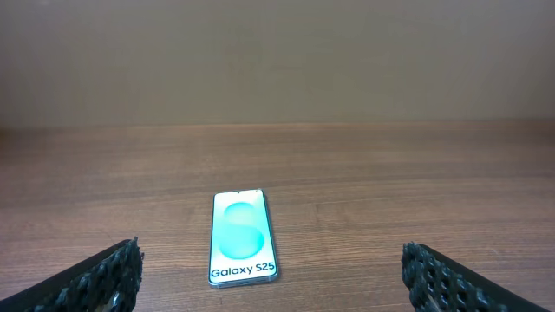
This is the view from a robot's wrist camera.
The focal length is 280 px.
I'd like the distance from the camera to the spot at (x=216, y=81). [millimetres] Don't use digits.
five hundred seventy-five millimetres
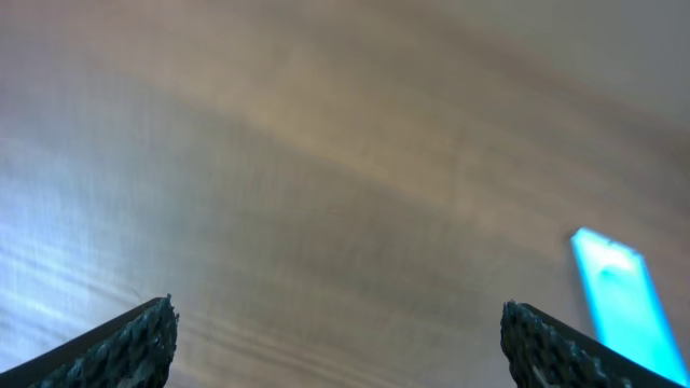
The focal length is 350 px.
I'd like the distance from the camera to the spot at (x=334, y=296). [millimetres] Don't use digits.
one hundred eighty millimetres
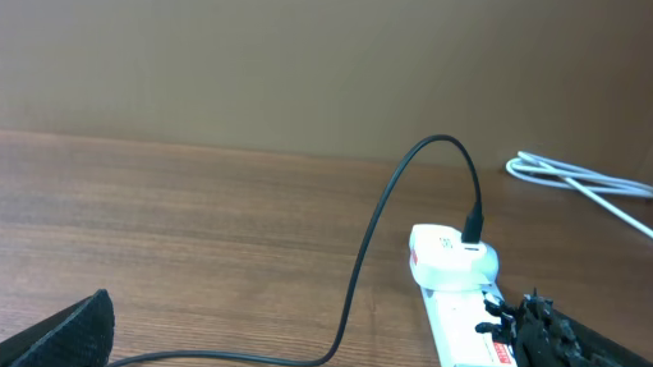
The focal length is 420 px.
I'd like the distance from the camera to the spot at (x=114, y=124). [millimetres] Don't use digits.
six hundred twelve millimetres
